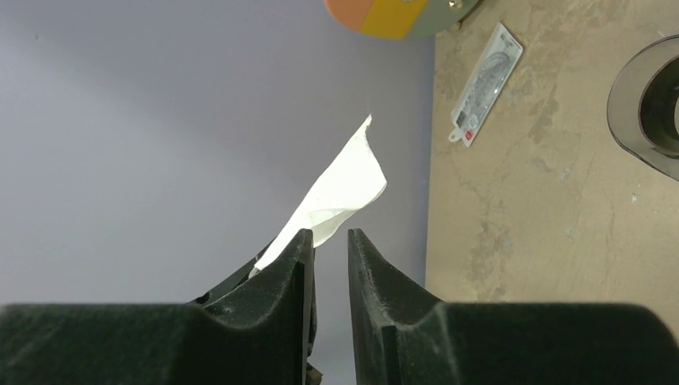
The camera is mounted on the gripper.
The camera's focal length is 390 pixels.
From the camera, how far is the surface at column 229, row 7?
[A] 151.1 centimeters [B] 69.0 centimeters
[B] 69.0 centimeters

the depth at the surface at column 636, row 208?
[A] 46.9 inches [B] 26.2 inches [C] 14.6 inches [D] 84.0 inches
[C] 14.6 inches

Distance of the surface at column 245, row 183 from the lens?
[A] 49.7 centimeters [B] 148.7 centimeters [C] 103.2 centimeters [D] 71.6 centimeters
[D] 71.6 centimeters

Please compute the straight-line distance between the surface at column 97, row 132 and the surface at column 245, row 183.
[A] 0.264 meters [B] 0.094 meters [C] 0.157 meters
[A] 0.264 meters

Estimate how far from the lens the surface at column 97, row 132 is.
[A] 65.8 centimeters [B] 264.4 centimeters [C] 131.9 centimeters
[A] 65.8 centimeters

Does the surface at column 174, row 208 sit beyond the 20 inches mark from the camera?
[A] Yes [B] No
[A] Yes

